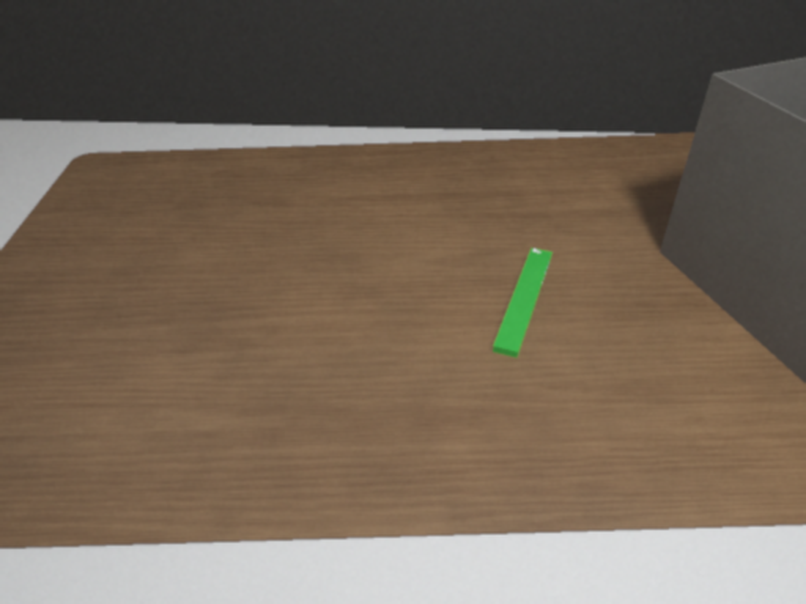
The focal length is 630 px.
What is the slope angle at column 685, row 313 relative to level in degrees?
0
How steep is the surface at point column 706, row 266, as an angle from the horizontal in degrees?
90
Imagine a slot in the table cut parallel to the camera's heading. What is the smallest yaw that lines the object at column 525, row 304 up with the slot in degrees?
22
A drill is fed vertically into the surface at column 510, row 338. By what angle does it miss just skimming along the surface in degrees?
89
